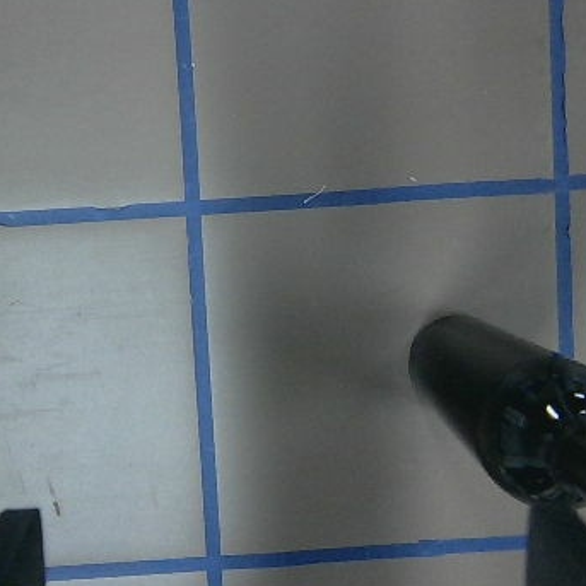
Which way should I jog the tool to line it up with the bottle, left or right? right
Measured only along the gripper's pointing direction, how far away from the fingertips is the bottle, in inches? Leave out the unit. 7.3
